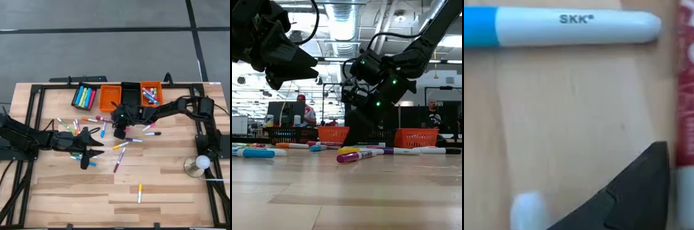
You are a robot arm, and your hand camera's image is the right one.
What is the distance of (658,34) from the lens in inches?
4.53

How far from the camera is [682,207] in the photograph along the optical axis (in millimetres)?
93

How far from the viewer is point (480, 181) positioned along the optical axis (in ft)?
0.37

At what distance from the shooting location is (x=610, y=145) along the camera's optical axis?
4.38 inches

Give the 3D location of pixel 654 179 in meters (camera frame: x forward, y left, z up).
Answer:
(0.081, -0.017, -0.014)

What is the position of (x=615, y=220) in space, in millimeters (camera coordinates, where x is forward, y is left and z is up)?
(64, -7, -18)

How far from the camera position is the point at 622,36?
0.12 meters

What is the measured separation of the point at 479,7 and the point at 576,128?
47 millimetres

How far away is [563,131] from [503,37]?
0.03m

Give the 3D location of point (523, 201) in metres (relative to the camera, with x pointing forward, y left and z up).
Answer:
(0.103, 0.013, -0.022)

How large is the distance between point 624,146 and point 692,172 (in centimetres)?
2.5

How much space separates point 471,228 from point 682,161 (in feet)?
0.20

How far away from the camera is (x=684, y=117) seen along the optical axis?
0.10m

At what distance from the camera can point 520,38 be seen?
0.12 m

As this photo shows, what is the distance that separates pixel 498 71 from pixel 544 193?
4.1 cm

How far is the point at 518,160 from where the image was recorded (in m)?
0.11

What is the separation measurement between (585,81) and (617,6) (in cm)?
2.9

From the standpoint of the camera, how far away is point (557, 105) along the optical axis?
0.12 meters
